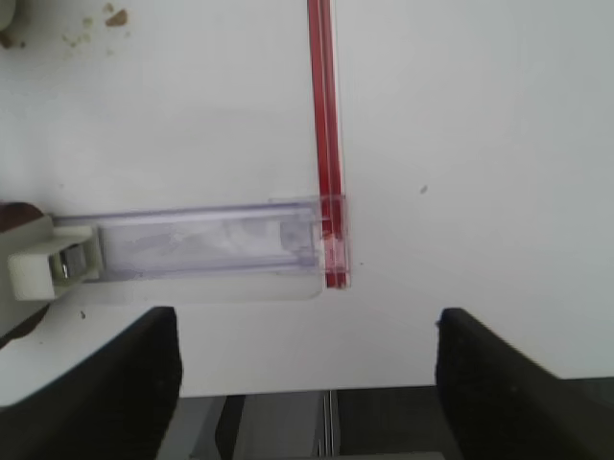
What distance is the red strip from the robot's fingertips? About 14.6 cm.
